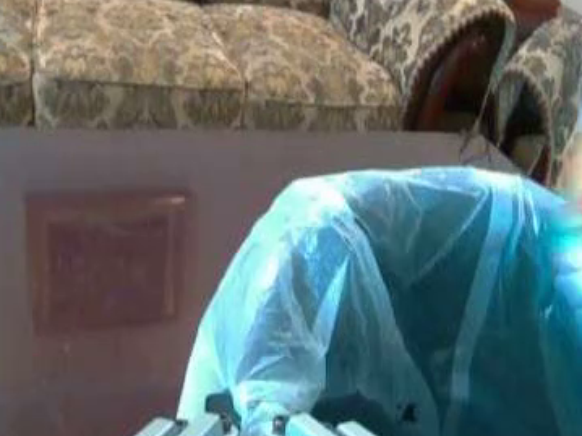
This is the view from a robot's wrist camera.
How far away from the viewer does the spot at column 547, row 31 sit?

1.60 m

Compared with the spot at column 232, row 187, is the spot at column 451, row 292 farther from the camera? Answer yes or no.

no

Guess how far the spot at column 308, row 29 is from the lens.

1.79 m

